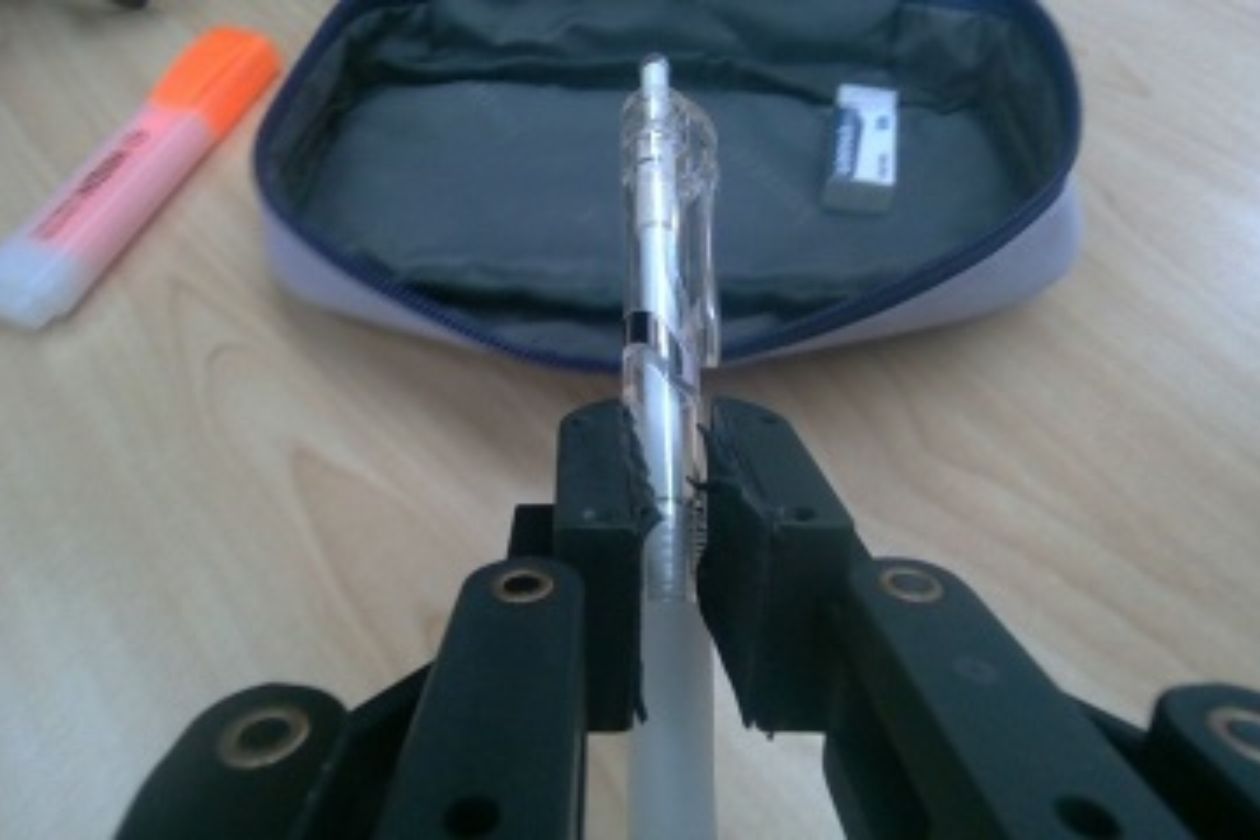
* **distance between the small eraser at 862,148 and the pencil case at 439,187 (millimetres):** 120
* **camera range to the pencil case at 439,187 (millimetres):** 219
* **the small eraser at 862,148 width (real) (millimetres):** 17
